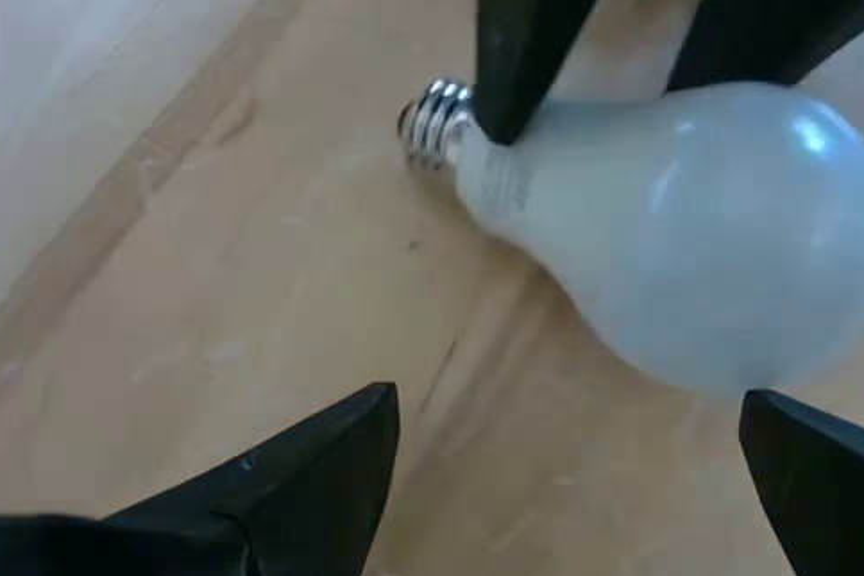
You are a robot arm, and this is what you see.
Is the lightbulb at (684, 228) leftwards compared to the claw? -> no
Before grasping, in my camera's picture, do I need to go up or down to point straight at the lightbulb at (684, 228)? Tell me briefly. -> Up, in the image.
